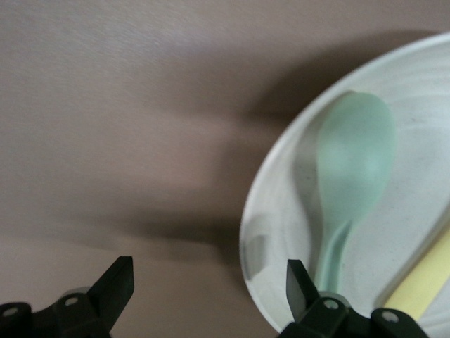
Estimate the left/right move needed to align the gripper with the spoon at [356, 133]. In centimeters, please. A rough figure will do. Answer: right by 7
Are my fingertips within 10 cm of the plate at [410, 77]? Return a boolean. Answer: False
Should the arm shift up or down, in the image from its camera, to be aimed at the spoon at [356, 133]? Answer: up
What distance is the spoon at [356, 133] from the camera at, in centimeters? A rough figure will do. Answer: 13
